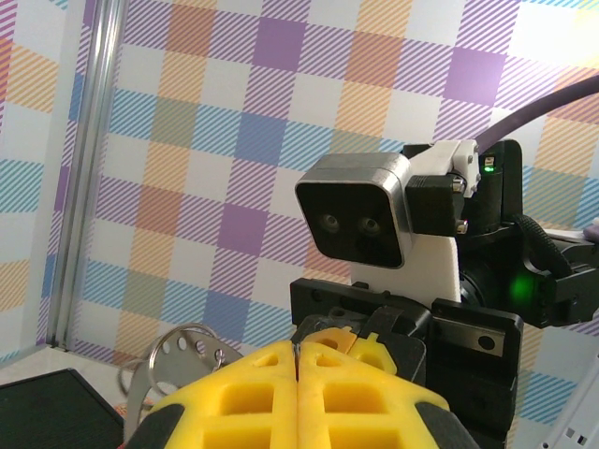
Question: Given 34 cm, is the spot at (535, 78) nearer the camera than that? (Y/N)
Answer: N.

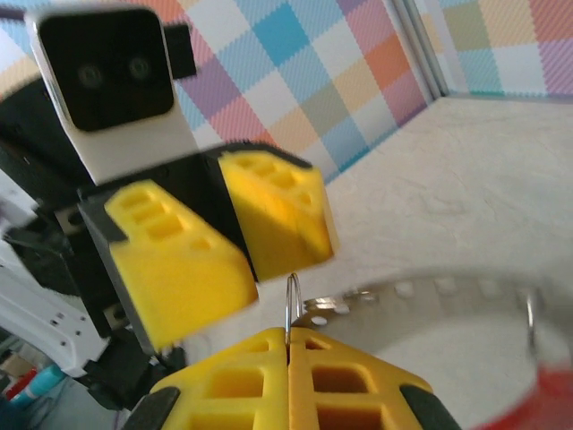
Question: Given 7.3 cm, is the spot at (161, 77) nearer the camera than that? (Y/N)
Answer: N.

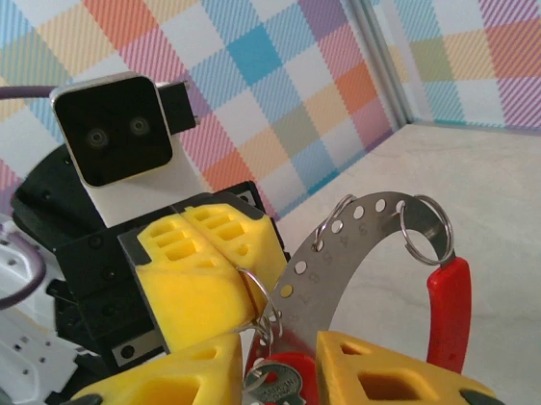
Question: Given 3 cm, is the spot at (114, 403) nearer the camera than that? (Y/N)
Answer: N.

